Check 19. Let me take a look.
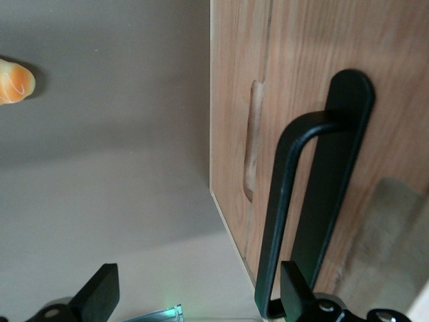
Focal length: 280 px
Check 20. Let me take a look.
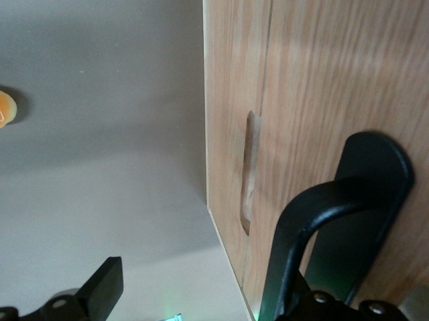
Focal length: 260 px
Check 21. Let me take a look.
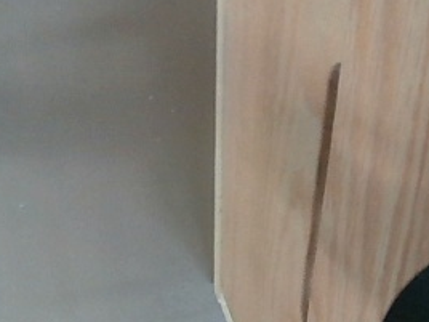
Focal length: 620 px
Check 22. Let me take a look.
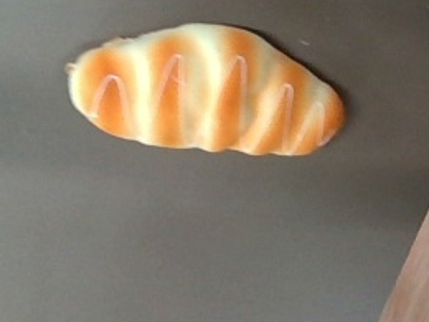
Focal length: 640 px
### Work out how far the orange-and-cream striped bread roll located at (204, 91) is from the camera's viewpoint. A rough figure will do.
approximately 30 centimetres

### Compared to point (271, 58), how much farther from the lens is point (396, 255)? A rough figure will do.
approximately 9 centimetres

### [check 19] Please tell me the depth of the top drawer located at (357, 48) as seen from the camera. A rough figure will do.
approximately 12 centimetres

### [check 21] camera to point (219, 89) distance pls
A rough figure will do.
approximately 36 centimetres

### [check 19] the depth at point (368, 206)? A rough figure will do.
approximately 13 centimetres

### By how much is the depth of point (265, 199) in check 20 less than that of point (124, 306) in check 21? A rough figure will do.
22 centimetres

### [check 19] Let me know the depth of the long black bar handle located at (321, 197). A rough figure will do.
approximately 16 centimetres

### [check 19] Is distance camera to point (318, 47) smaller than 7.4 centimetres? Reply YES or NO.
NO

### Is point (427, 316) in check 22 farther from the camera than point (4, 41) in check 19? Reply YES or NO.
NO

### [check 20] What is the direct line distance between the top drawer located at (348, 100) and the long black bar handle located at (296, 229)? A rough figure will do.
approximately 6 centimetres

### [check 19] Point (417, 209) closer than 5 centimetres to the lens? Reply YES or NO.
NO

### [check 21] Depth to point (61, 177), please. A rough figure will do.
approximately 36 centimetres

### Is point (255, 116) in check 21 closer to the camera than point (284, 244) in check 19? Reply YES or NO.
NO

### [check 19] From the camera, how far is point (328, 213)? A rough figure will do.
approximately 15 centimetres

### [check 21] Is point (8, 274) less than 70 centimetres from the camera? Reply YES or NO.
YES

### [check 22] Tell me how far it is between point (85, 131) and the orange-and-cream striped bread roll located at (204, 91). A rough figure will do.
approximately 8 centimetres

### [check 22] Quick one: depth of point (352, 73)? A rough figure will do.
approximately 35 centimetres

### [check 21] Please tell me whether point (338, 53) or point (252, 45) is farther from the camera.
point (252, 45)

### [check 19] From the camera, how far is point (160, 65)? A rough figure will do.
approximately 35 centimetres

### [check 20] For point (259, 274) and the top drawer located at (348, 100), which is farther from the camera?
point (259, 274)

